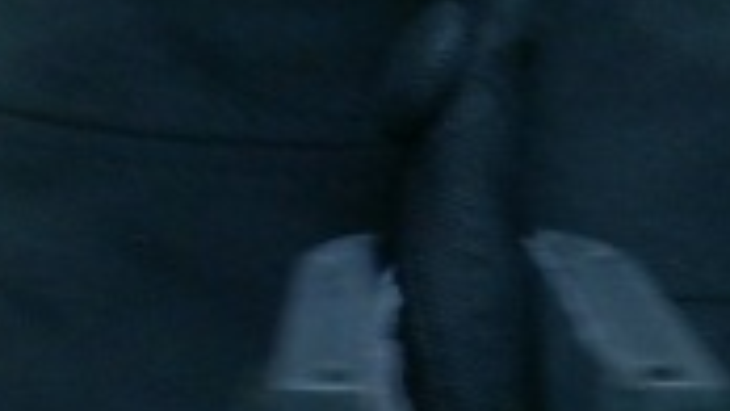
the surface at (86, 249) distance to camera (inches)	5.4
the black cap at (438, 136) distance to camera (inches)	5.0
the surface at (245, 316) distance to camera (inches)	5.1
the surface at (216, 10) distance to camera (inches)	6.1
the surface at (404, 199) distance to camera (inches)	4.9
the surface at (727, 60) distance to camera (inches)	5.7
